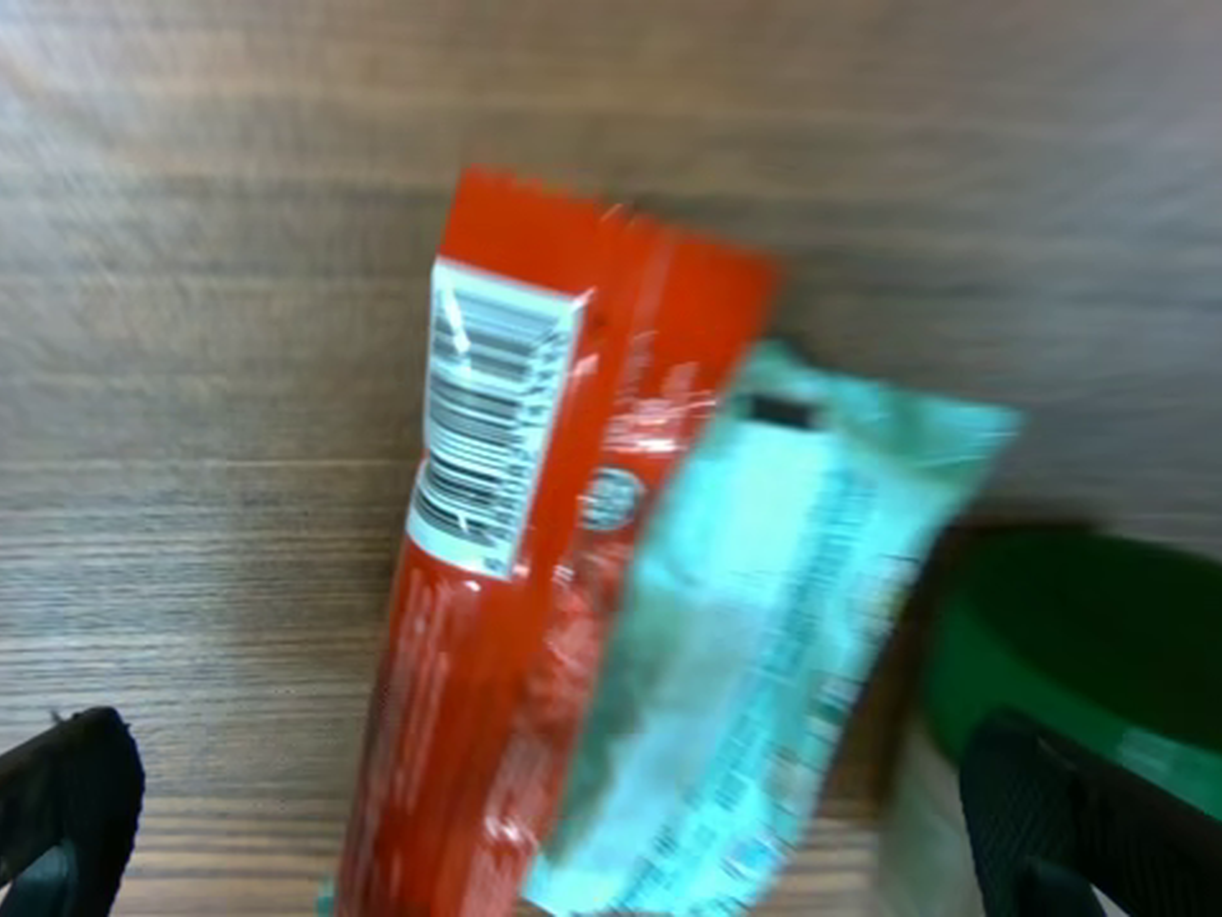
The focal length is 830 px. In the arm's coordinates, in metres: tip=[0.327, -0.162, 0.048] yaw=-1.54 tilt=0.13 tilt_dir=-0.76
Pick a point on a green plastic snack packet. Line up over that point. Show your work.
Green plastic snack packet: at (833, 469)
Where the gripper would land: (537, 681)
Error right in the picture ≈ 0.040 m
Error up in the picture ≈ 0.026 m
Picture right, in the arm's axes = (cos(yaw), sin(yaw)) = (cos(-1.54), sin(-1.54)) = (0.031, -1.000)
Picture up, in the arm's axes = (-sin(yaw), cos(yaw)) = (1.000, 0.031)
Move = error right × picture right + error up × picture up = 0.040 × (0.031, -1.000) + 0.026 × (1.000, 0.031) = (0.027, -0.039) m
Target = tip + move = (0.327, -0.162) + (0.027, -0.039) = (0.354, -0.201) m
Distance to move = √(0.027² + (-0.039)²) = 0.047 m
Lined up before the move (within 0.02 m)? 0.047 ≥ 0.02, so no
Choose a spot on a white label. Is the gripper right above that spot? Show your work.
White label: at (505, 322)
Where the gripper would land: (537, 681)
Error right in the picture ≈ -0.004 m
Error up in the picture ≈ 0.048 m
Picture right, in the arm's axes = (cos(yaw), sin(yaw)) = (cos(-1.54), sin(-1.54)) = (0.031, -1.000)
Picture up, in the arm's axes = (-sin(yaw), cos(yaw)) = (1.000, 0.031)
Move = error right × picture right + error up × picture up = -0.004 × (0.031, -1.000) + 0.048 × (1.000, 0.031) = (0.048, 0.005) m
Target = tip + move = (0.327, -0.162) + (0.048, 0.005) = (0.375, -0.157) m
Distance to move = √(0.048² + 0.005²) = 0.048 m
Lined up (within 0.02 m)? 0.048 ≥ 0.02, so no
